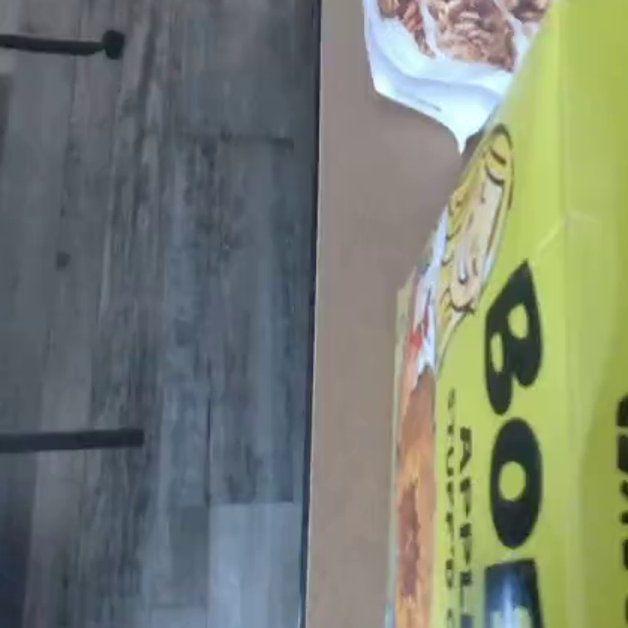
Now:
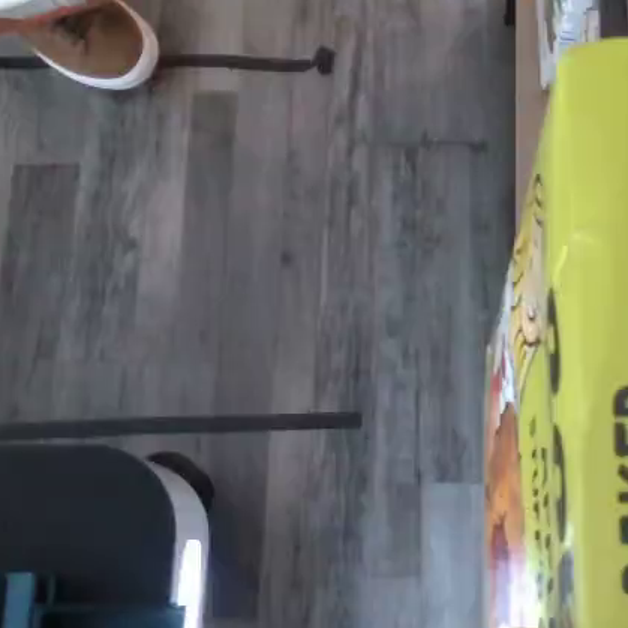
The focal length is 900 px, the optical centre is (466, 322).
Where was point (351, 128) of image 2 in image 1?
[141, 117]
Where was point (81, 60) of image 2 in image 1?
out of view
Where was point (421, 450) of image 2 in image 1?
[212, 469]
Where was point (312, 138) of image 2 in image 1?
[96, 128]
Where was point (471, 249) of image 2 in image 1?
[273, 252]
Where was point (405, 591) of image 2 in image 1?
[188, 623]
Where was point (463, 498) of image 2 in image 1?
[257, 521]
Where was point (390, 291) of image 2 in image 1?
[181, 296]
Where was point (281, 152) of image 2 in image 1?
[59, 141]
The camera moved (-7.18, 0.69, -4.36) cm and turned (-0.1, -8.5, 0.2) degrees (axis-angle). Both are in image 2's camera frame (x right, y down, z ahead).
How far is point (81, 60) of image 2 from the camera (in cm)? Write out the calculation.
Same point in image 1: out of view, so can't triangulate
Estimated depth ≈ 111.7 cm
